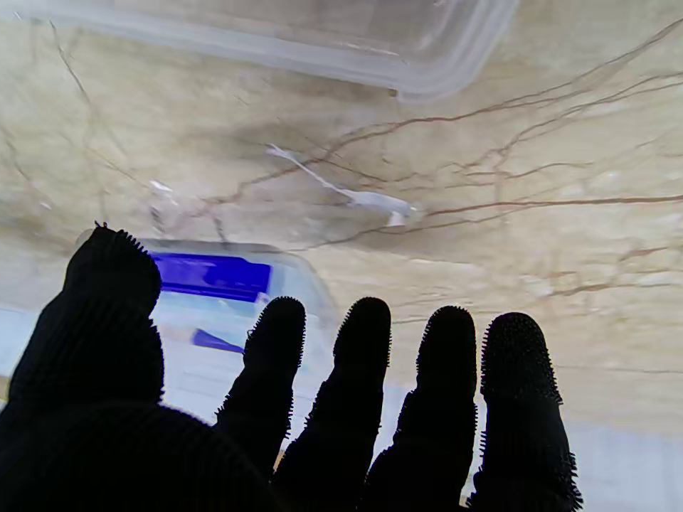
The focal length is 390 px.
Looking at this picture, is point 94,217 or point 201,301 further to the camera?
point 94,217

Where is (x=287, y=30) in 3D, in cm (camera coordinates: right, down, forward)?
(-2.0, -8.3, 14.5)

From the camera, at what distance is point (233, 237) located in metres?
0.287

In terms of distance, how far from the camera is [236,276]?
268 millimetres

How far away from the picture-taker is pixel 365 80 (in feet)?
0.513

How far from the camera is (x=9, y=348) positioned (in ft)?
2.266

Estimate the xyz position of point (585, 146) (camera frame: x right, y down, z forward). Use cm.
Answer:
(9.5, -4.3, 16.2)

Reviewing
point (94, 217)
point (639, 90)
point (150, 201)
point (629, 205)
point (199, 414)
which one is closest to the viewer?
point (639, 90)

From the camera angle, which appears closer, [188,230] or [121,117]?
[121,117]

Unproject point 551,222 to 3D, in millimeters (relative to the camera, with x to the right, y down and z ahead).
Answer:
(103, -16, 202)

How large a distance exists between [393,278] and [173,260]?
17.0 centimetres

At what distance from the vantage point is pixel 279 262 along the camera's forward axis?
30.0 cm

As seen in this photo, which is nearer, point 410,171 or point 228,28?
point 228,28

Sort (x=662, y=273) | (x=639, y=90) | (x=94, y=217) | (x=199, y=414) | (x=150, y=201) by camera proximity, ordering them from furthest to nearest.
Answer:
(x=199, y=414) > (x=94, y=217) > (x=150, y=201) > (x=662, y=273) > (x=639, y=90)

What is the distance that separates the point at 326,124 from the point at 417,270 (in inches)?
5.02

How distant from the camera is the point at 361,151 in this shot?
189mm

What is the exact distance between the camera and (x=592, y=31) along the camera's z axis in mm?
127

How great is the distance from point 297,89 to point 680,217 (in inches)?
6.92

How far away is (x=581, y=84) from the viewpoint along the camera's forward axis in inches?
5.56

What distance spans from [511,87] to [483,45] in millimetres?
19

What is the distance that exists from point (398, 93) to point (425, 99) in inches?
0.42

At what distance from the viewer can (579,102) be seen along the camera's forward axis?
5.79 inches

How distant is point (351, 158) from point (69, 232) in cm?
30.9
